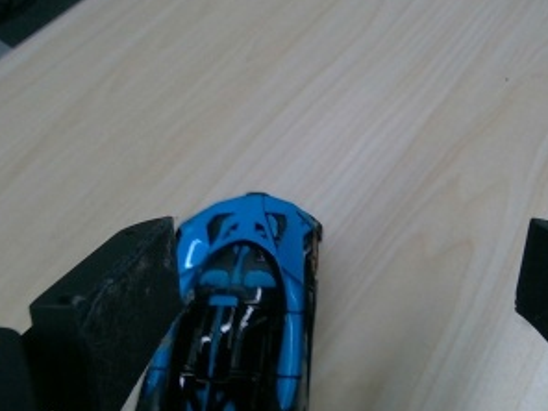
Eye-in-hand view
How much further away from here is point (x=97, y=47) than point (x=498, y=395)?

~17.0 centimeters

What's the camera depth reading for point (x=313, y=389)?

~17.0 centimeters

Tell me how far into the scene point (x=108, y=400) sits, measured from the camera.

~6.9 centimeters

